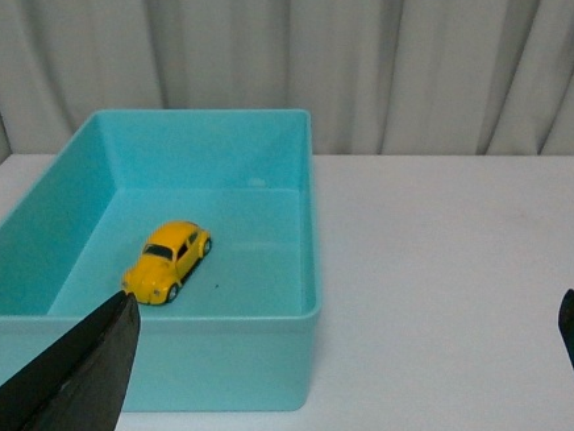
[request] Looking at this frame, should the TCP go left to align with the toy at (177, 247)? (yes/no)
[reply] Yes.
[request] Would the toy at (177, 247) remain out ahead of the end effector after it moves 700 millimetres forward? (yes/no)
[reply] No.
